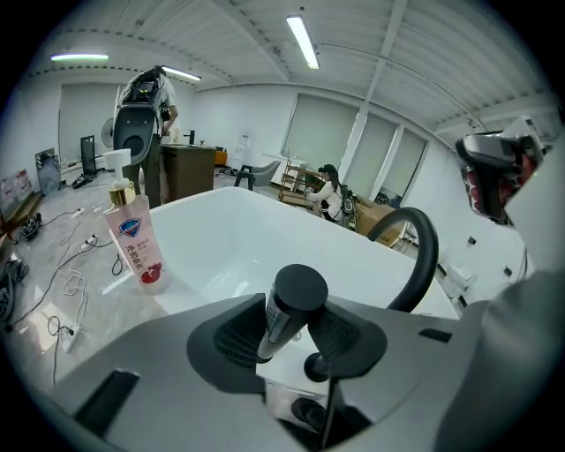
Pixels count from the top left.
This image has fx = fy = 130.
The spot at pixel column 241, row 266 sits 88.7 centimetres from the camera.
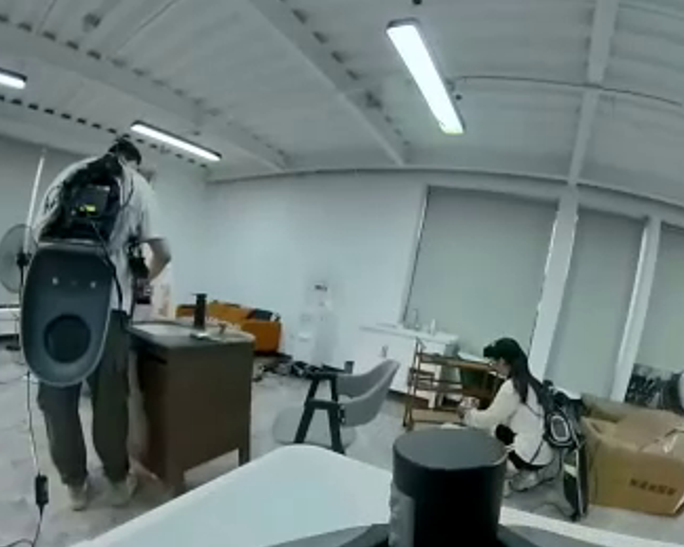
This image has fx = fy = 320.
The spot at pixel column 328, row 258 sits 453.5 centimetres from the camera.
